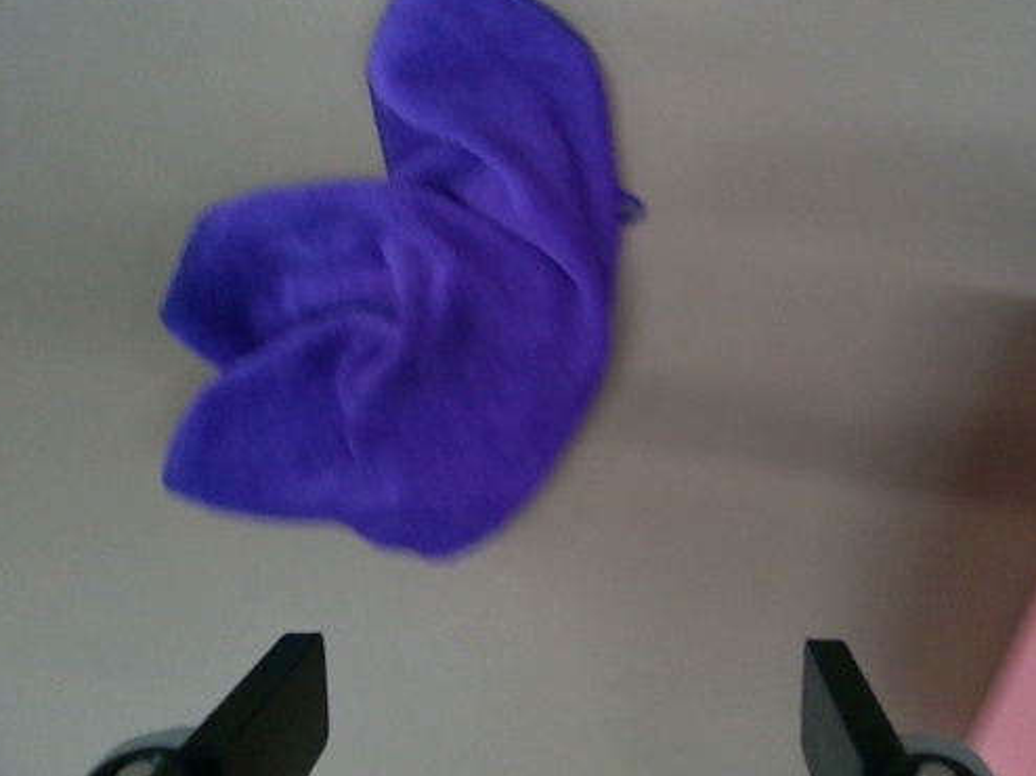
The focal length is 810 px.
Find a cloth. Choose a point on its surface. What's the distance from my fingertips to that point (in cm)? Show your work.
Where the fingertips would meet: pixel (572, 655), depth ~ 16.4 cm
Cloth: pixel (403, 330), depth ~ 29.9 cm
Ahead = object depth - fingertip depth = 29.9 - 16.4 = 13.5 cm
Right of the fingertips ~ -7.1 cm
Down from the fingertips ~ -7.1 cm
Straight-line distance = sqrt(ahead**2 + right**2 + down**2) = sqrt(13.5**2 + (-7.1)**2 + (-7.1)**2) = 16.8 cm
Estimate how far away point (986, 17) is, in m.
0.272
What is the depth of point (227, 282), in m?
0.324
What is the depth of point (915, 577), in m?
0.366
